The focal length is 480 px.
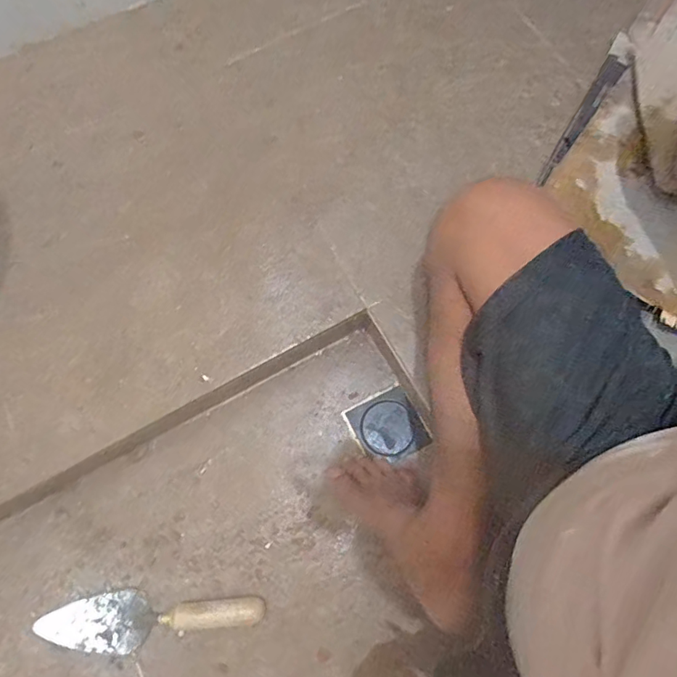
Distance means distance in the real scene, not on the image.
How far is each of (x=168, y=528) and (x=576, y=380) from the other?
1.856 feet

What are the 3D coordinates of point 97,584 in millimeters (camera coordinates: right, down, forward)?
(-326, 334, 654)

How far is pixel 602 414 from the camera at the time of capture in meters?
0.462

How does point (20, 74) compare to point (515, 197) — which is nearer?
point (515, 197)

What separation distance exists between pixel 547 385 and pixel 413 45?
2.005ft

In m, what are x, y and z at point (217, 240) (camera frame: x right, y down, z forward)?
(-0.179, -0.145, 0.713)

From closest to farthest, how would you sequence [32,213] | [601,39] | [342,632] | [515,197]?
[515,197], [342,632], [32,213], [601,39]

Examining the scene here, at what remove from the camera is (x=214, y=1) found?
83.8cm

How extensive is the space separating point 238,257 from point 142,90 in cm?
34.7

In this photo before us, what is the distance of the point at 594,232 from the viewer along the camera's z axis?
26.70 inches

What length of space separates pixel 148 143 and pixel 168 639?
0.721 meters

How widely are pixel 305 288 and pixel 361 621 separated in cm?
46.0

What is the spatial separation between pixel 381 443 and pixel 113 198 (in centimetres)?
54.7

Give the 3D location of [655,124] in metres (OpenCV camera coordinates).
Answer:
(0.482, -0.325, 0.732)

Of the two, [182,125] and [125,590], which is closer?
[125,590]

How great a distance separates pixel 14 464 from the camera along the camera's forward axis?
62.5cm

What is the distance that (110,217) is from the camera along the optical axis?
72.3 cm

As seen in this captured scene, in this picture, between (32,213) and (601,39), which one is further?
(601,39)

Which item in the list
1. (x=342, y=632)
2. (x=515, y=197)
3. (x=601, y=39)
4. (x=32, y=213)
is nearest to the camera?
(x=515, y=197)

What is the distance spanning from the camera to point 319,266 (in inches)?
27.41

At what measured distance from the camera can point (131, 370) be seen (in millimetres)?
656

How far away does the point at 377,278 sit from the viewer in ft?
2.287

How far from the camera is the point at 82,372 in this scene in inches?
25.71
